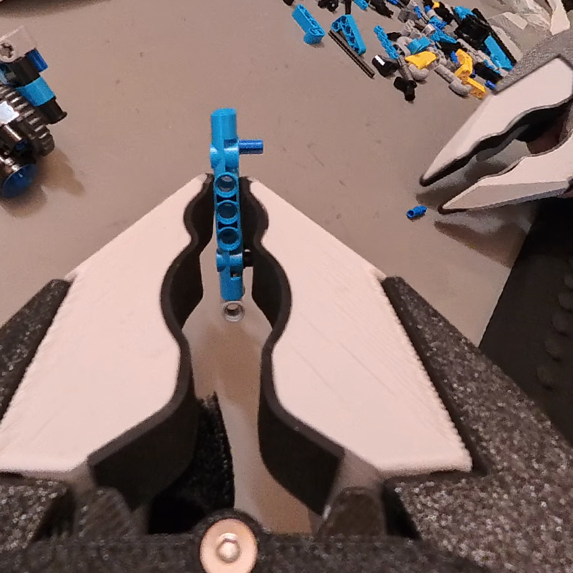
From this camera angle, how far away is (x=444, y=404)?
0.077 metres

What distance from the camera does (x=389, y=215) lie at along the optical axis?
29.1cm

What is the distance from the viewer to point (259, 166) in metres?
0.254

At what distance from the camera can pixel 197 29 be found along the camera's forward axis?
27.8cm

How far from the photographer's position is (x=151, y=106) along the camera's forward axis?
23.2cm

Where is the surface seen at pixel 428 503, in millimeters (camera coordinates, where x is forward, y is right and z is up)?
(66, 16, -25)

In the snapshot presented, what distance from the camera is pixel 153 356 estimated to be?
79 millimetres

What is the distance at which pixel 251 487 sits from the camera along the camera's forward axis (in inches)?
7.06

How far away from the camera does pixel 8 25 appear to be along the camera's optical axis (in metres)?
0.207

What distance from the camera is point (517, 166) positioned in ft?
0.929
